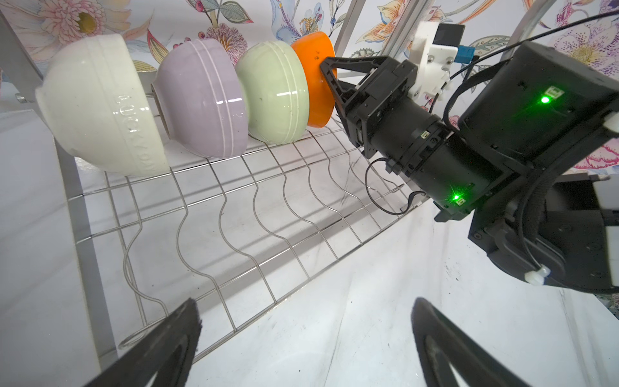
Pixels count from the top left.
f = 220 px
If a crop mistakenly cut the small bowl at (91, 97) out of the photo, which half was kept, left or right?
right
If the lilac bowl at (196, 86) were pushed directly away from the centre of the photo, which way would it move in the image, right or left?
left
